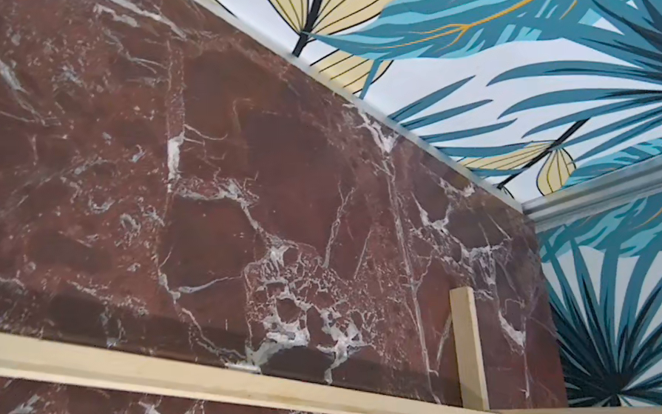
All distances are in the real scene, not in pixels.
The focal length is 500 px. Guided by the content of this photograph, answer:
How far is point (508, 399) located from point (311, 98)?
413mm

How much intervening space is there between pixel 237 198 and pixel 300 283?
91 mm

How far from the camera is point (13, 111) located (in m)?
0.30

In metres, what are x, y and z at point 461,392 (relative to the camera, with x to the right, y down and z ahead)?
(0.136, 0.190, 0.576)

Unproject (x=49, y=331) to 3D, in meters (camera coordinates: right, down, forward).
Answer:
(-0.172, 0.071, 0.280)

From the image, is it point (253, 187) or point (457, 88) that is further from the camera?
point (457, 88)

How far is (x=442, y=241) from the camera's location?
25.44 inches

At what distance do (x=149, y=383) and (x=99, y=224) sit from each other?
0.11m

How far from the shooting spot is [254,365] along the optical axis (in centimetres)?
38.4

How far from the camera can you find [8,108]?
0.30 meters

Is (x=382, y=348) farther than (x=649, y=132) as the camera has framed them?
No

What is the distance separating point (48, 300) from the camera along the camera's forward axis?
284mm

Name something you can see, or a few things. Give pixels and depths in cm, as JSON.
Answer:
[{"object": "floor bar", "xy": [83, 358], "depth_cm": 24.8}]

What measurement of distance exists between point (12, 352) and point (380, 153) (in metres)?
0.46

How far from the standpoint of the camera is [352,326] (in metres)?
0.48

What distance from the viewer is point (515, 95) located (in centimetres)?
66.8

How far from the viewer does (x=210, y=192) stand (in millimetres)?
401
